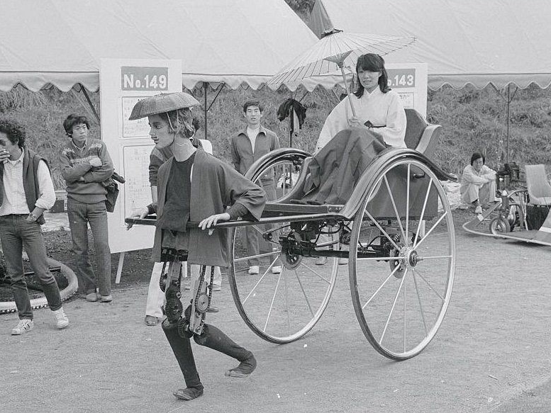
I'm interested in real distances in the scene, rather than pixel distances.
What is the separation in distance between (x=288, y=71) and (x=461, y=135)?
14.4 meters

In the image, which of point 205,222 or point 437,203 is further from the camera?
point 437,203

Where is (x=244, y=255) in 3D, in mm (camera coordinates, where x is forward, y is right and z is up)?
(9603, -374, -586)

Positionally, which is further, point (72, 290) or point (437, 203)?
point (72, 290)

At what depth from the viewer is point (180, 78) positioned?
26.8ft

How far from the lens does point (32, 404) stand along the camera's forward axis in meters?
4.72

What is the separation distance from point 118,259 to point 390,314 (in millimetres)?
4964

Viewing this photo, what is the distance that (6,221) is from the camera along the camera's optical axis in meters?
6.18

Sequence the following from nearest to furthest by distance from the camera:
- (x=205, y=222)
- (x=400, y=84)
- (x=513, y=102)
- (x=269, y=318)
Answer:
(x=205, y=222) < (x=269, y=318) < (x=400, y=84) < (x=513, y=102)

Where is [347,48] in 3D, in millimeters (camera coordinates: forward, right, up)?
(5899, 533, 1164)

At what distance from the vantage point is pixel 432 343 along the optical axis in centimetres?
595

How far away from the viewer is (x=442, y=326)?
21.0 ft

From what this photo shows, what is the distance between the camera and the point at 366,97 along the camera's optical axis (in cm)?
597

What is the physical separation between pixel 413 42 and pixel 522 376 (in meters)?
2.83

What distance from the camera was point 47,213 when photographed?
43.5 ft

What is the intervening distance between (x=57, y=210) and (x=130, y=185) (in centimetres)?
579

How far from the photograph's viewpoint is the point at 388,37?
628cm

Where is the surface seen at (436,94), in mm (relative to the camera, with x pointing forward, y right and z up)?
(21940, 4409, 3069)

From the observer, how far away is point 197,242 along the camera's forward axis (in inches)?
176

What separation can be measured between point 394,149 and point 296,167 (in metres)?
1.19

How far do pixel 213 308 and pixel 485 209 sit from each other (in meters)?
6.88

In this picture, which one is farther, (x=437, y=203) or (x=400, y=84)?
(x=400, y=84)

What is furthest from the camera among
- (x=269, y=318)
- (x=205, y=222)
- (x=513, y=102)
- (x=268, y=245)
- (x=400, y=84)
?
(x=513, y=102)
